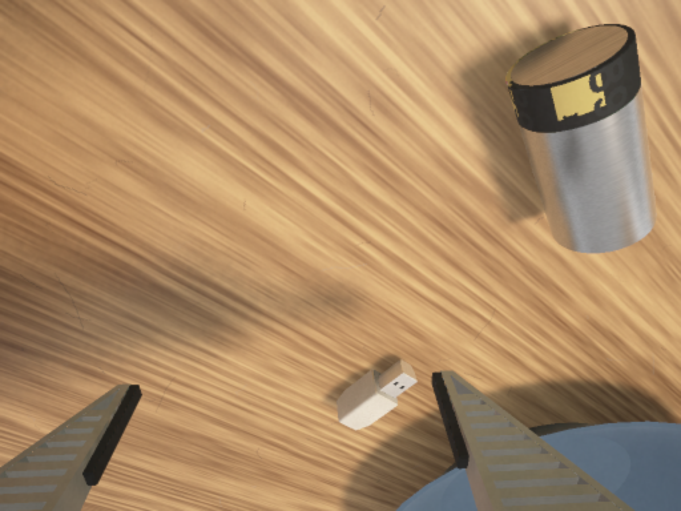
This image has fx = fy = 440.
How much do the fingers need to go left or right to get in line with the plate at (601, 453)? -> 145 millimetres to the right.
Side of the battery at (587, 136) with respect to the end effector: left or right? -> Right, that's it.
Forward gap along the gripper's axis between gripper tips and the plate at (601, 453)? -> 52 millimetres more.
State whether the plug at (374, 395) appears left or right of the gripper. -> Pretty sure it's right.
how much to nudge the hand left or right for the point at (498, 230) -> Something like 66 millimetres to the right.
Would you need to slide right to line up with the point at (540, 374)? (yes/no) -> yes
